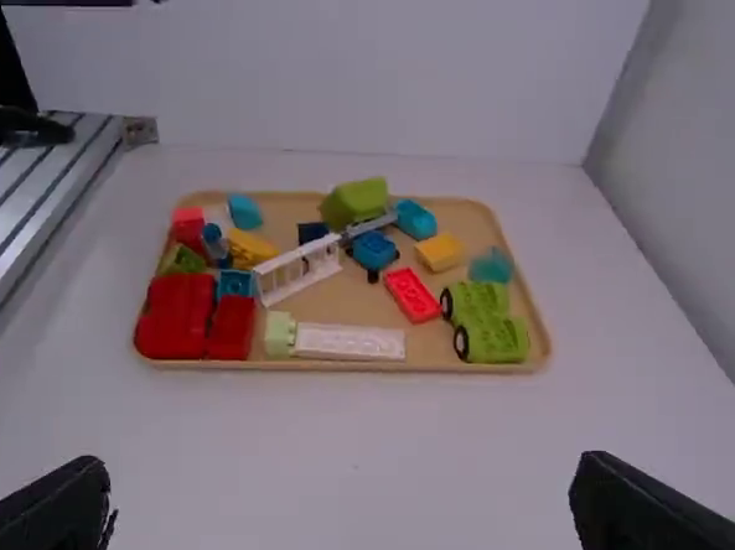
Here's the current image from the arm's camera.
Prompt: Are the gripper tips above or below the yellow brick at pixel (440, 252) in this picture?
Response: below

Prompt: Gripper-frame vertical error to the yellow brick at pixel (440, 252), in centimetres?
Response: 10.3 centimetres down

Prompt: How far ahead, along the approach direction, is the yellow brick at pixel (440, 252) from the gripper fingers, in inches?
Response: 16.4 inches

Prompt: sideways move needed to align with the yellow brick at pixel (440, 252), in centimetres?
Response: 10.4 centimetres to the right

